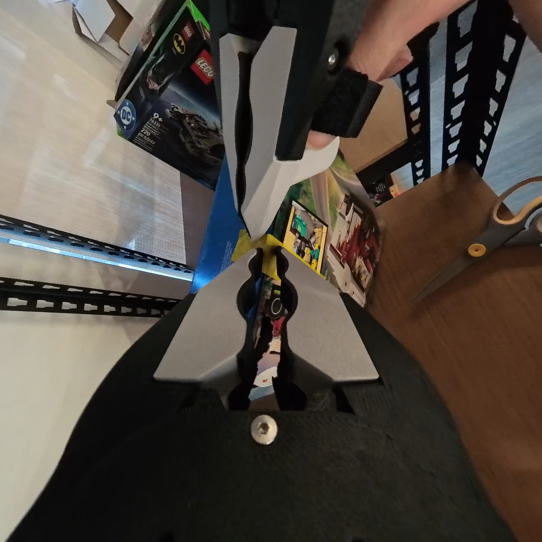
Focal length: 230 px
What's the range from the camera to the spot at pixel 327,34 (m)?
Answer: 0.07 m
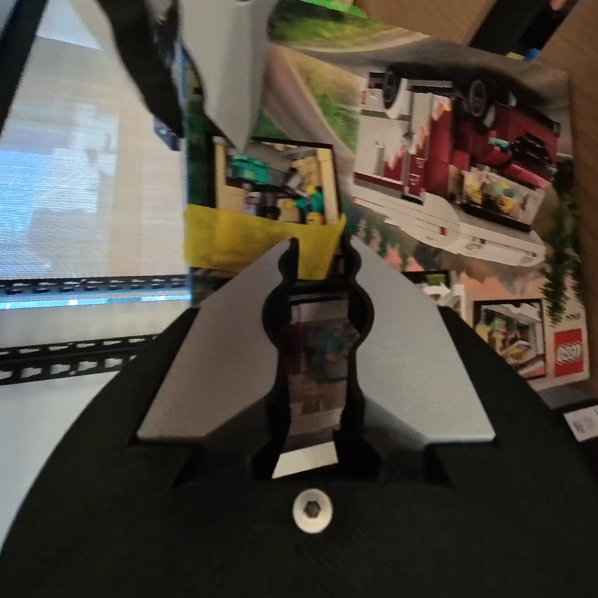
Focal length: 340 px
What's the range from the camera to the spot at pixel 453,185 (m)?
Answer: 0.19 m
